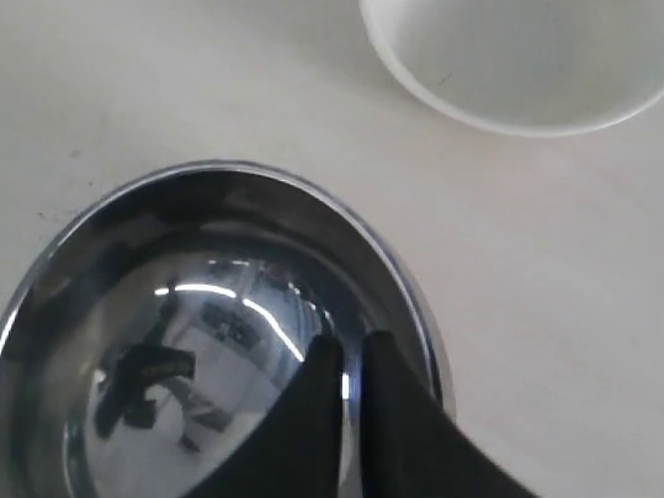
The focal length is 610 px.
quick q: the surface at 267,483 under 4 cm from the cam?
no
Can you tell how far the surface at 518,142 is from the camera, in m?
0.26 m
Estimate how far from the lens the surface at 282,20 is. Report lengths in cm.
28 cm
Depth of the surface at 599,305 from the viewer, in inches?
9 in
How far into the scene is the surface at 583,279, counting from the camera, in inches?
9 in
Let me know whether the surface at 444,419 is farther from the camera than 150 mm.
no
